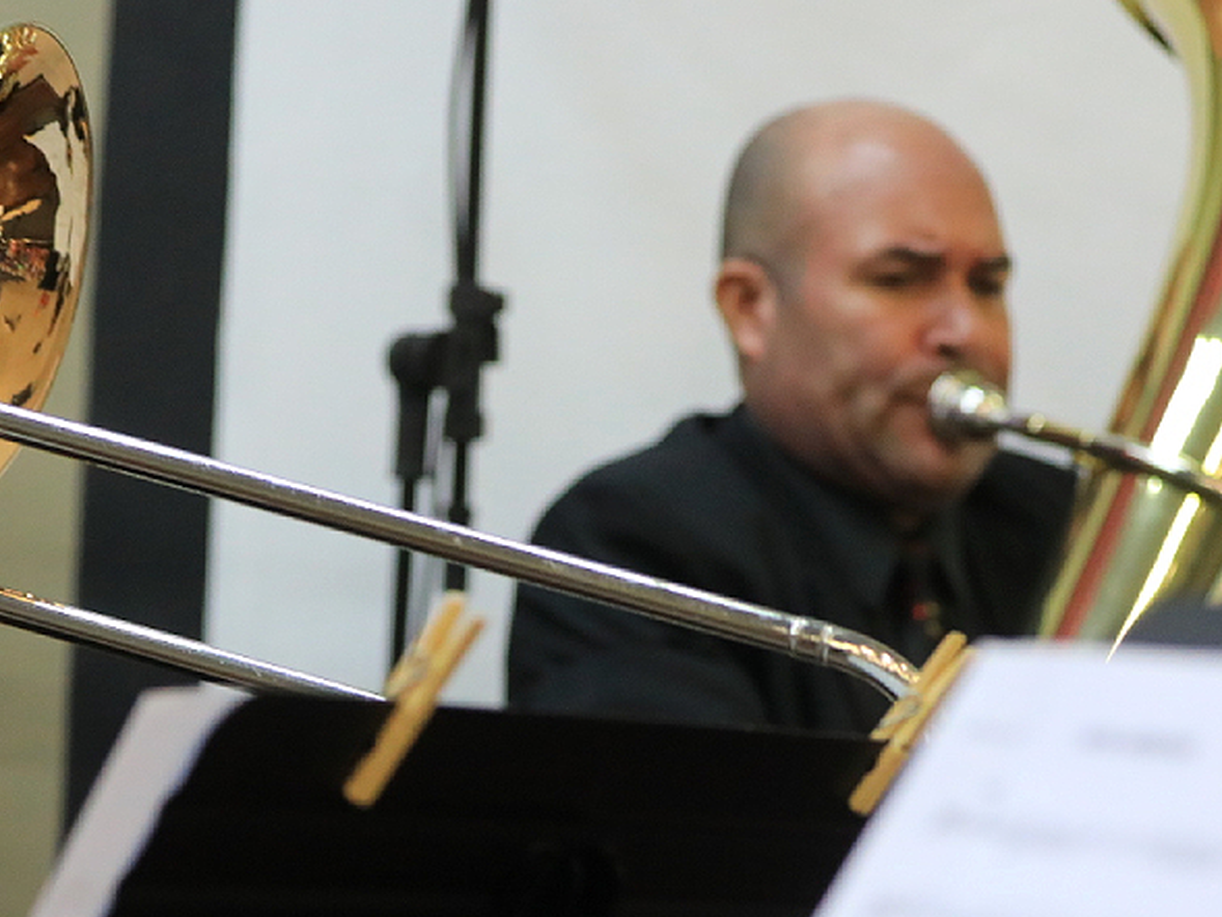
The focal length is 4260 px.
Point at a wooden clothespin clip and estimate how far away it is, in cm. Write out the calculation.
Location: (413, 696)
Edge pixels: (353, 806), (465, 596)
Size in pixels = sqrt((465 - 353)^2 + (806 - 596)^2) = 238 px
Physical size: about 7.7 cm
Distance = focal length * physical size / size in pixels = 4260 * 7.7 / 238 = 137.8 cm
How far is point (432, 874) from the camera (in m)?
1.449
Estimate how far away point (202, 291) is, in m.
2.548
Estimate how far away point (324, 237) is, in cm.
256.3
